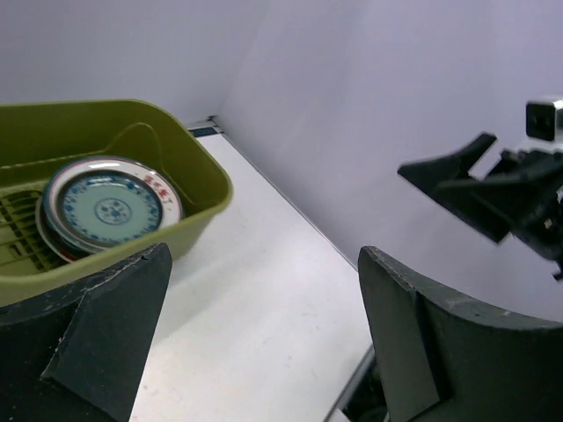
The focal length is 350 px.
> The spot at pixel x=275, y=343 from the spot at pixel x=316, y=214, distance?
[1] 10.0in [2] 16.5in
2
> Which one's further back, the spot at pixel x=543, y=241 or the spot at pixel x=76, y=404?
[1] the spot at pixel x=76, y=404 [2] the spot at pixel x=543, y=241
2
> Tell me the distance from the viewpoint to the spot at pixel x=126, y=315.
[1] 2.3in [2] 4.3in
2
